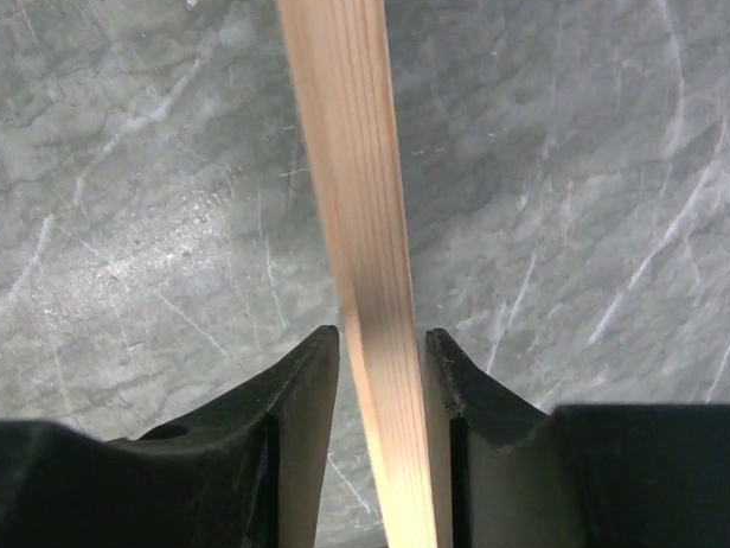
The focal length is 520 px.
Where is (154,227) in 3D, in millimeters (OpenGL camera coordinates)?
(-61, 14, -153)

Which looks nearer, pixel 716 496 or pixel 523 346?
pixel 716 496

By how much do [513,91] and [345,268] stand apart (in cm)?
7.2

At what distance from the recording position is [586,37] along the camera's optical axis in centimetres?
14.2

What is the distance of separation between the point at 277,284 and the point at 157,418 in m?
0.072

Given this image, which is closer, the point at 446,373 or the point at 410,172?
the point at 446,373

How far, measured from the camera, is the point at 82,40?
12.5 centimetres

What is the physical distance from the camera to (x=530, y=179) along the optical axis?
164 millimetres

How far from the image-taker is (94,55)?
0.418ft

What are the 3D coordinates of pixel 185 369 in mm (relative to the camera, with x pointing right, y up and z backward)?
(-62, -33, -183)

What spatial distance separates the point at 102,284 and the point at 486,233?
0.122 metres

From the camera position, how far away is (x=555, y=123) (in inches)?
6.11

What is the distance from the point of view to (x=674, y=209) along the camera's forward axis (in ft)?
0.592

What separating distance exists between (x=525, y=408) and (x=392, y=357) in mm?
78

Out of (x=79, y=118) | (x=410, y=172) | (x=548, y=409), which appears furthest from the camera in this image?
(x=548, y=409)

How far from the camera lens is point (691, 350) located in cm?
22.6

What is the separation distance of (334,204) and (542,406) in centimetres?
14.4

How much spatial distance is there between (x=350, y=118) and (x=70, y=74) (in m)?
0.068

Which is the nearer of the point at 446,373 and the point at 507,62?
the point at 446,373

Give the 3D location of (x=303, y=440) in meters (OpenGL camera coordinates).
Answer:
(-0.012, -0.033, -0.102)

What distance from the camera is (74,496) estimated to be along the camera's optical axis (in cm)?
3.8

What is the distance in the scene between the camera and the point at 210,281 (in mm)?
166

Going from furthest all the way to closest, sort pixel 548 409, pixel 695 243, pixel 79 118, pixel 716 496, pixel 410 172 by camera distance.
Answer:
1. pixel 548 409
2. pixel 695 243
3. pixel 410 172
4. pixel 79 118
5. pixel 716 496
